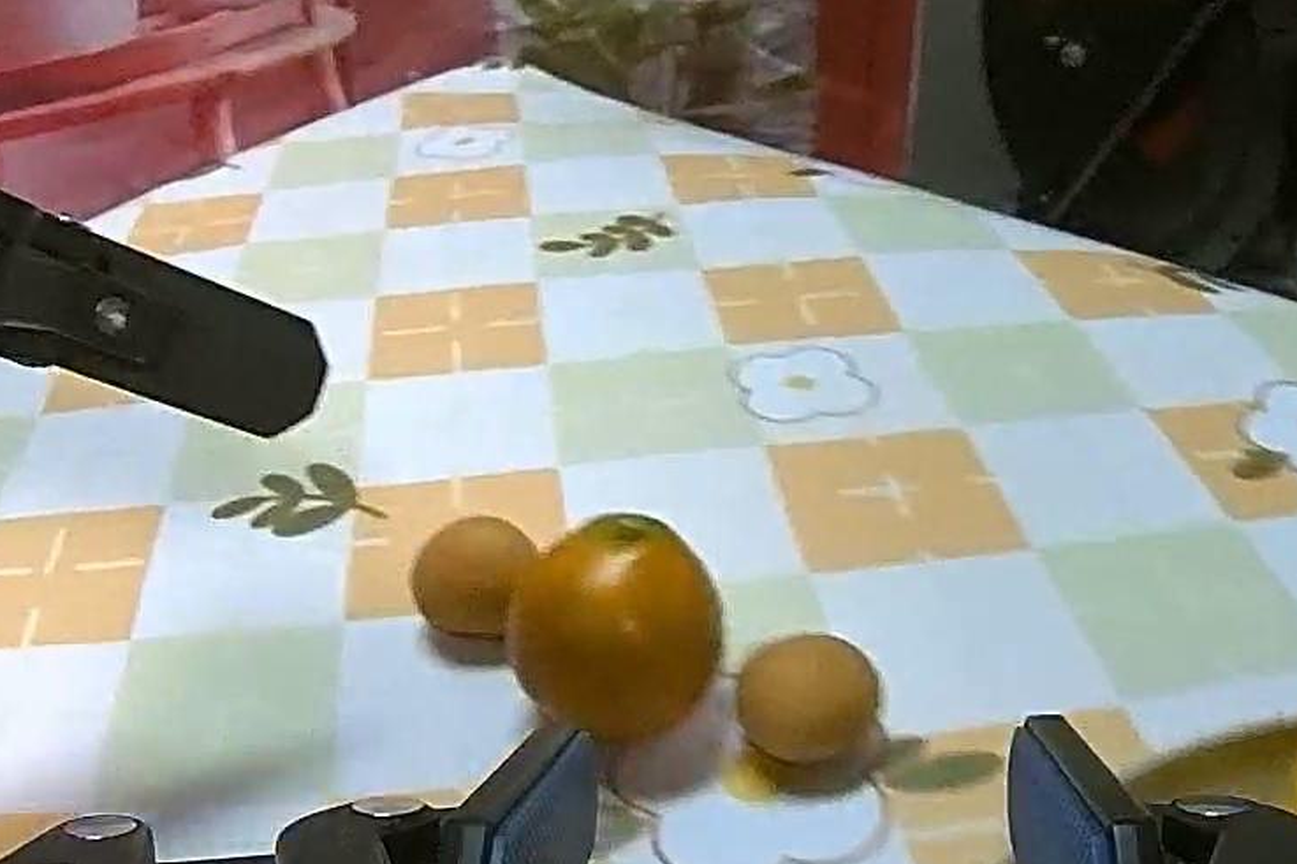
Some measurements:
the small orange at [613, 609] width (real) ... 4.2 cm
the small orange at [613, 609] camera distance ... 24.2 cm
